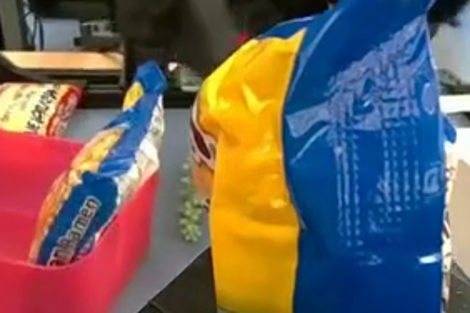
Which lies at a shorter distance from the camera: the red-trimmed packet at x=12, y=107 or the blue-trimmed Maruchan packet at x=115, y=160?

The blue-trimmed Maruchan packet

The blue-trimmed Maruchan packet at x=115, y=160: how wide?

1.3 in

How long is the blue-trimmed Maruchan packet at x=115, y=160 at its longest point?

4.3 in

